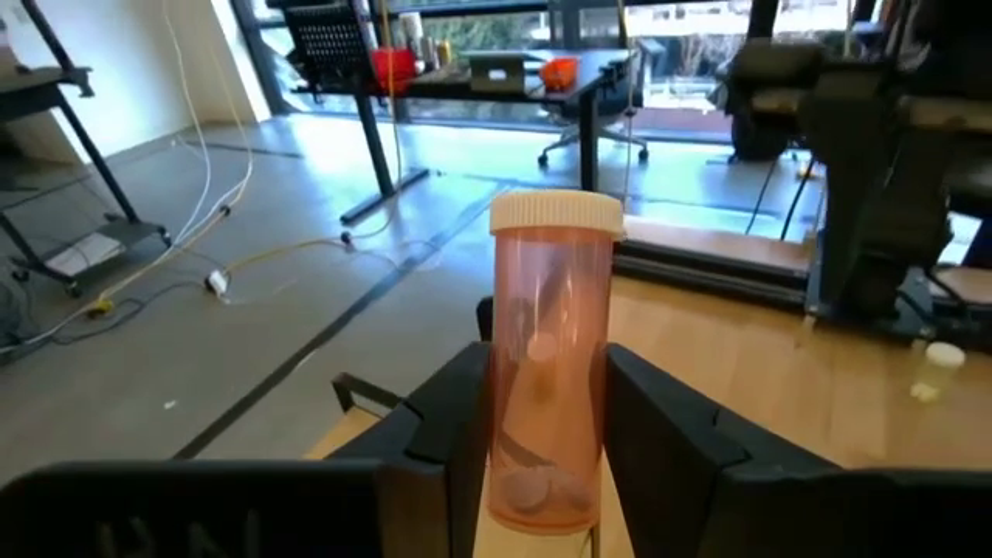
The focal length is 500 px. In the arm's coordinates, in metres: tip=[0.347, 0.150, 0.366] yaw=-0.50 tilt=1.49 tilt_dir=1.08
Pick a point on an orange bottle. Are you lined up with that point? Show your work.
Orange bottle: at (555, 227)
Where the gripper would land if it went straight down: (546, 371)
Gap right in the picture ≈ 0.003 m
Gap up in the picture ≈ -0.001 m
Picture right, in the arm's axes = (cos(yaw), sin(yaw)) = (cos(-0.50), sin(-0.50)) = (0.878, -0.479)
Picture up, in the arm's axes = (-sin(yaw), cos(yaw)) = (0.479, 0.878)
Move = gap right × picture right + gap up × picture up = 0.003 × (0.878, -0.479) + (-0.001) × (0.479, 0.878) = (0.002, -0.002) m
Goal = tip + move = (0.347, 0.150) + (0.002, -0.002) = (0.349, 0.148) m
Distance to move = √(0.002² + (-0.002)²) = 0.003 m
Lined up (within 0.02 m)? 0.003 < 0.02, so yes
